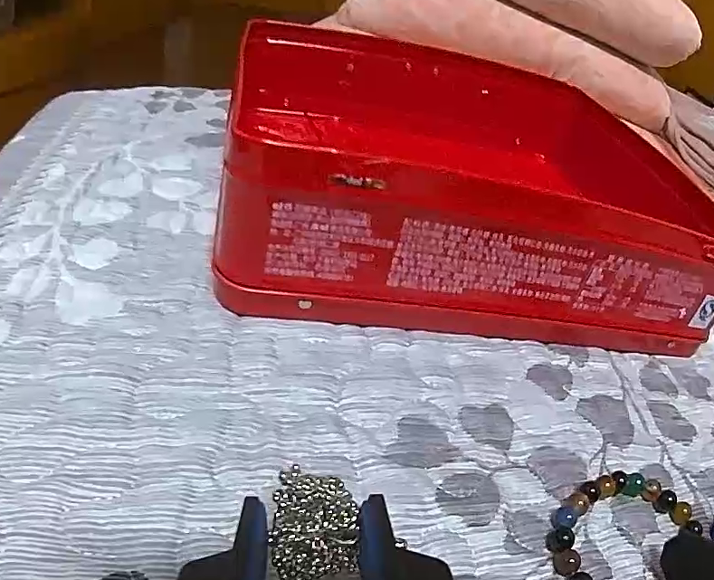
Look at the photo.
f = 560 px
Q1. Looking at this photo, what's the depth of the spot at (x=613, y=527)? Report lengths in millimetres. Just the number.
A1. 159

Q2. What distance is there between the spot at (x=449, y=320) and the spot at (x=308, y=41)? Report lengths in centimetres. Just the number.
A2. 23.5

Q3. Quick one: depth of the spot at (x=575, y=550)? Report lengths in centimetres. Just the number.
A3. 14.9

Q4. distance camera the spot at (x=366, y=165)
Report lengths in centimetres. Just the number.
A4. 17.1

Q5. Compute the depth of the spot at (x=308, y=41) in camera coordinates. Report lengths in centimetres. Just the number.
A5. 35.1

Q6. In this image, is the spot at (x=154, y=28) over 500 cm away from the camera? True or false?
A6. False

